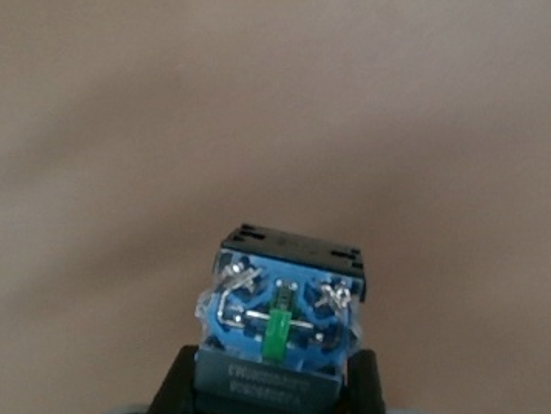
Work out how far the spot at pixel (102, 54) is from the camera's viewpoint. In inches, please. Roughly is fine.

It's 18 in away.

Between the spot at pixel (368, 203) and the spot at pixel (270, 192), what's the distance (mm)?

My estimate is 76 mm.

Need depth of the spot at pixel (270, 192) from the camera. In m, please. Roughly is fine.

About 0.47 m from the camera.

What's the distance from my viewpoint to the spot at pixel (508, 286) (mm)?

452 mm, roughly.

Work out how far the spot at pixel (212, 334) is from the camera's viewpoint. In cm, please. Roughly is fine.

Looks like 14 cm.

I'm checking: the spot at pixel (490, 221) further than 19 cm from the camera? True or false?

True.

